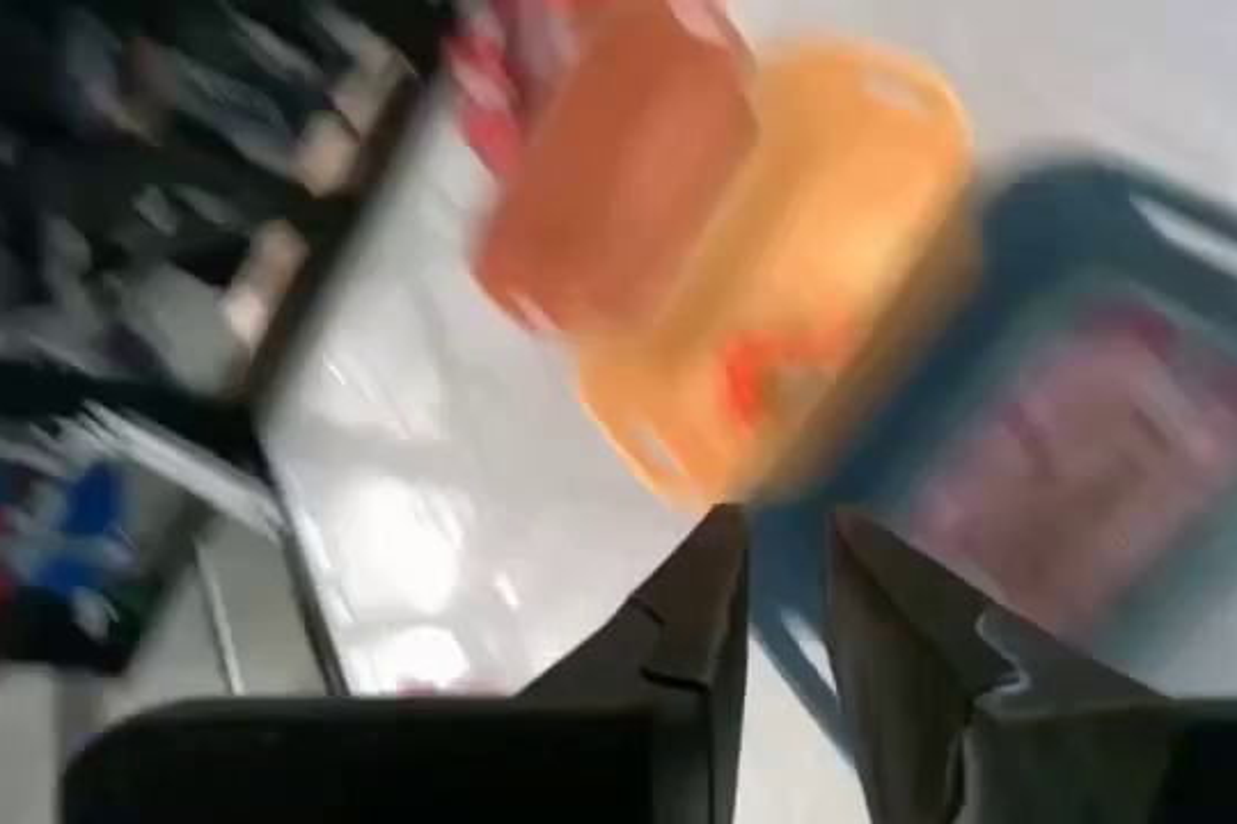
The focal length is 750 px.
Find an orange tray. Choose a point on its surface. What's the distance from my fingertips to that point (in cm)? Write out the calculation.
Where the fingertips would meet: pixel (796, 538), depth ≈ 10.9 cm
Orange tray: pixel (814, 278), depth ≈ 29.7 cm
Ahead = object depth − fingertip depth = 29.7 − 10.9 = 18.8 cm
Right of the fingertips ≈ 2.6 cm
Down from the fingertips ≈ -7.2 cm
Total distance = √(ahead² + right² + down²) = √(18.8² + 2.6² + (-7.2)²) = 20.3 cm
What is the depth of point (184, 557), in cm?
65.7
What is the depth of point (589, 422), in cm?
36.9
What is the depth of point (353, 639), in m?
0.461
